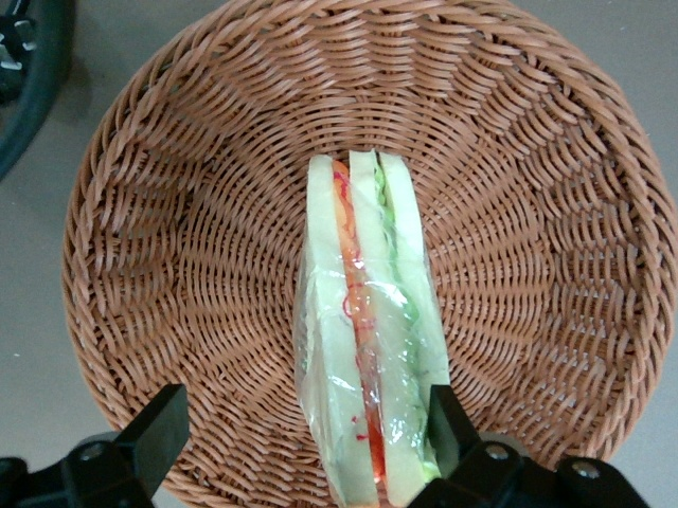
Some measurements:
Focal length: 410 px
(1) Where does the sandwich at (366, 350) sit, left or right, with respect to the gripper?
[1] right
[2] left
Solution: 1
